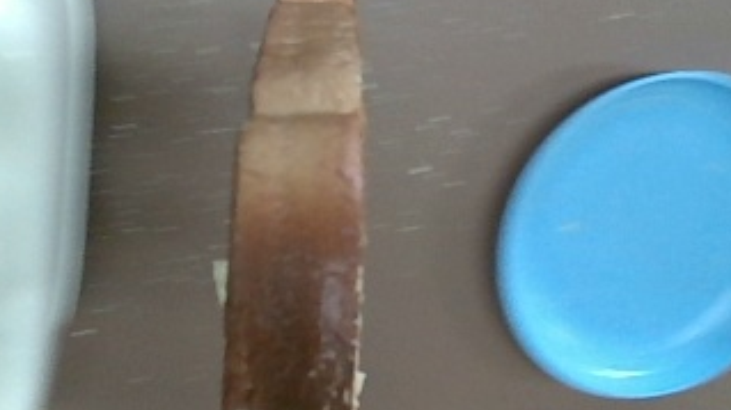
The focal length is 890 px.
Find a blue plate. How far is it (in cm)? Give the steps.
Pixel: (665, 216)
Opposite edges: (661, 76), (661, 395)
Size in pixels = 395 − 76 = 319 px
Actual size ≈ 19.4 cm
Distance from the camera = focal length × actual size / size in pixels = 890 × 19.4 / 319 = 54.1 cm
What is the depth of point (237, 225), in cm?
11.8
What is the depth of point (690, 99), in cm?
49.8
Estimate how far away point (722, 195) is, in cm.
52.6
